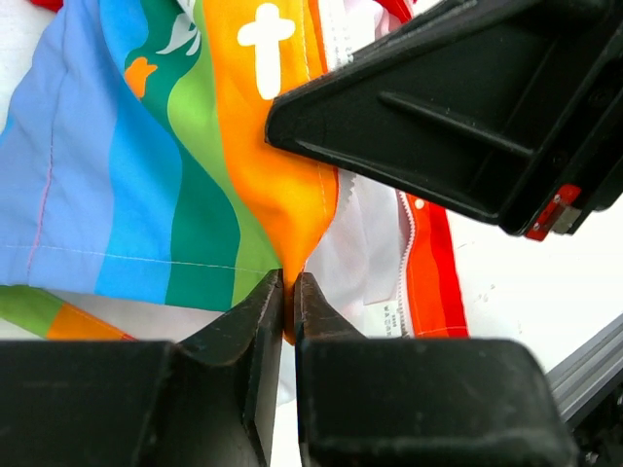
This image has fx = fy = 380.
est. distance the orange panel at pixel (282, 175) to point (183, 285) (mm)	92
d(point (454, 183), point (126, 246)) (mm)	159
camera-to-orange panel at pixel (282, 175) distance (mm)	132
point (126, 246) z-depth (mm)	196
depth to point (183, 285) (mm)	192
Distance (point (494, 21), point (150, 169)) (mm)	160
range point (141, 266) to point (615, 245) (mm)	546
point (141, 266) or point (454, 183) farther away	point (141, 266)
